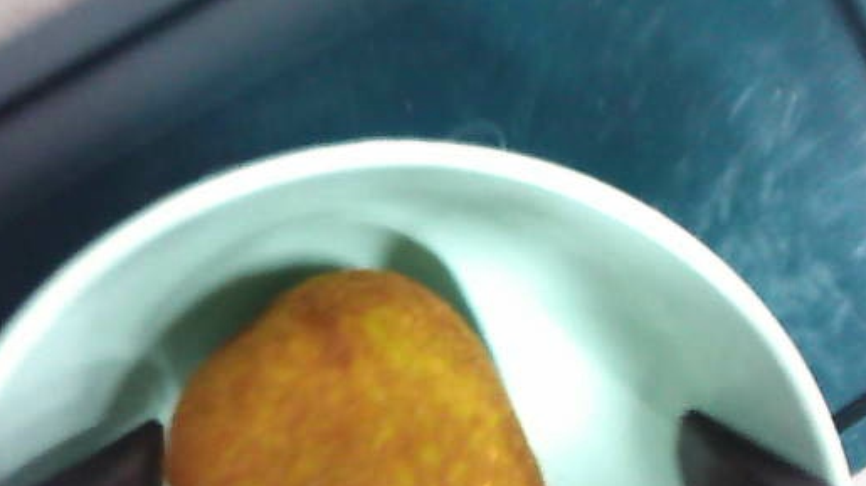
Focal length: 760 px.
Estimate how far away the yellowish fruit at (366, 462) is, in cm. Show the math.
Actual size: about 5.8 cm
Edge pixels: (167, 462), (535, 462)
Size in the image = 535 - 167 = 368 px
Distance from the camera = focal length * actual size / size in the image = 760 * 5.8 / 368 = 12.0 cm
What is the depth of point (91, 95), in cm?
15.3
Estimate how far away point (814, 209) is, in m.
0.169
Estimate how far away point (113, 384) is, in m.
0.124
